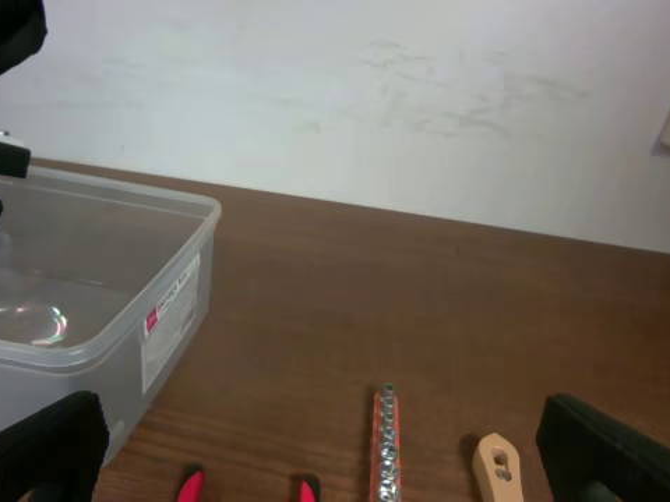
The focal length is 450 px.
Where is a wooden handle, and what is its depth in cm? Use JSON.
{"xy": [497, 459], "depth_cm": 28.2}
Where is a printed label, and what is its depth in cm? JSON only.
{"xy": [168, 320], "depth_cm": 27.9}
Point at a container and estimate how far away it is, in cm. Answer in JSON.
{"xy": [78, 315], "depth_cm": 36.7}
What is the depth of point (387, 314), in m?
0.417
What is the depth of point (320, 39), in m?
0.537
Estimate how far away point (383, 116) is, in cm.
56.9
